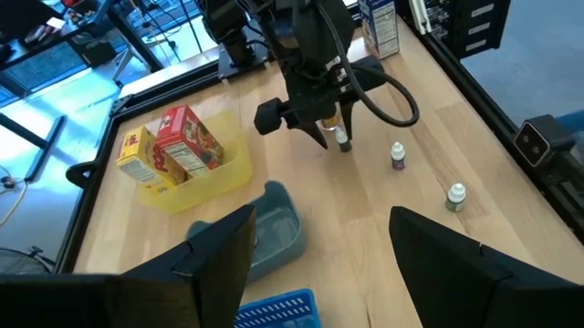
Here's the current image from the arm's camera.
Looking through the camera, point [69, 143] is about 257.2 cm away.
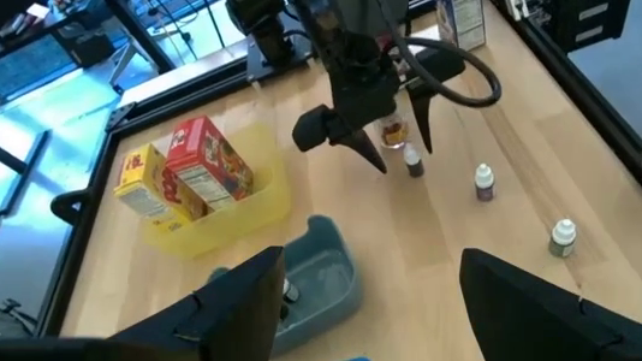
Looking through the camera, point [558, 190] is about 38.5 cm away.
